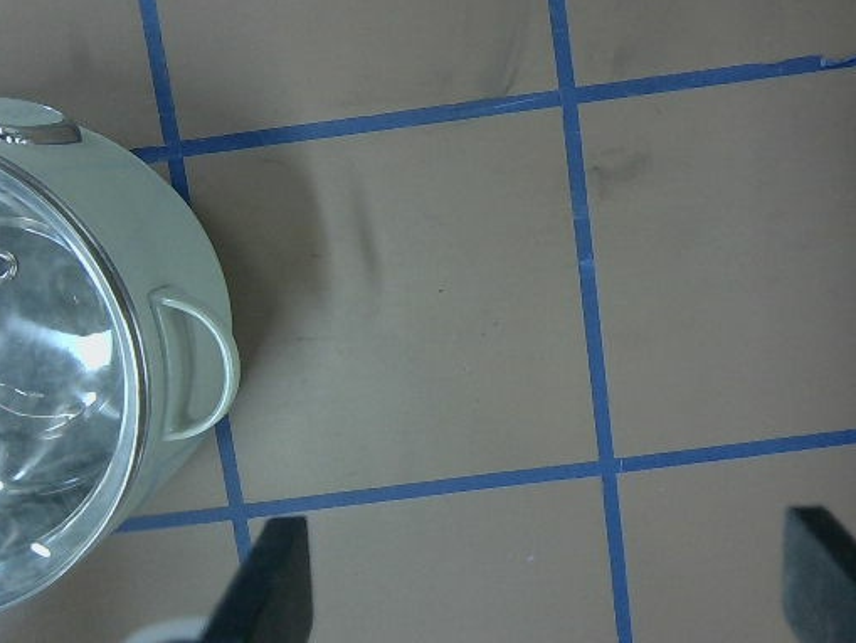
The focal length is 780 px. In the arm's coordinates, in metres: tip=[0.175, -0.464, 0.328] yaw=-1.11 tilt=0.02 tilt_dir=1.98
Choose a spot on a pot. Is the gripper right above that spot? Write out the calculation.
Pot: pixel (88, 349)
Spot straight below the gripper: (512, 283)
Error right in the picture ≈ -0.244 m
Error up in the picture ≈ -0.028 m
Picture right, in the arm's axes = (cos(yaw), sin(yaw)) = (cos(-1.11), sin(-1.11)) = (0.445, -0.896)
Picture up, in the arm's axes = (-sin(yaw), cos(yaw)) = (0.896, 0.445)
Move = error right · picture right + error up · picture up = -0.244 · (0.445, -0.896) + (-0.028) · (0.896, 0.445) = (-0.134, 0.206) m
Target = tip + move = (0.175, -0.464) + (-0.134, 0.206) = (0.041, -0.258) m
Distance to move = √((-0.134)² + 0.206²) = 0.246 m
Lined up (within 0.02 m)? 0.246 ≥ 0.02, so no
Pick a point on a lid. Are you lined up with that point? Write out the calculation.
Lid: pixel (39, 357)
Spot straight below the gripper: (512, 283)
Error right in the picture ≈ -0.271 m
Error up in the picture ≈ -0.032 m
Picture right, in the arm's axes = (cos(yaw), sin(yaw)) = (cos(-1.11), sin(-1.11)) = (0.445, -0.896)
Picture up, in the arm's axes = (-sin(yaw), cos(yaw)) = (0.896, 0.445)
Move = error right · picture right + error up · picture up = -0.271 · (0.445, -0.896) + (-0.032) · (0.896, 0.445) = (-0.149, 0.229) m
Target = tip + move = (0.175, -0.464) + (-0.149, 0.229) = (0.026, -0.235) m
Distance to move = √((-0.149)² + 0.229²) = 0.273 m
Lined up (within 0.02 m)? 0.273 ≥ 0.02, so no
